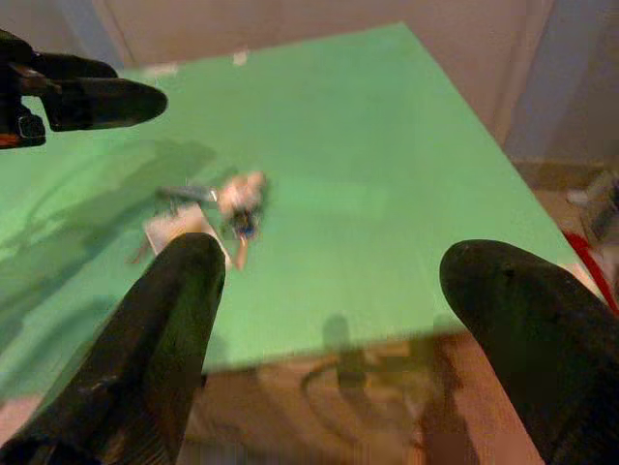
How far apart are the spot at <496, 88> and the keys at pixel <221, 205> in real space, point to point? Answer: 0.779 m.
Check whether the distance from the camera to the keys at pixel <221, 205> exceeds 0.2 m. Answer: Yes.
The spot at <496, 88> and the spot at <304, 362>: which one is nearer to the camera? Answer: The spot at <304, 362>.
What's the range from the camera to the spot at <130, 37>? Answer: 0.930 m.
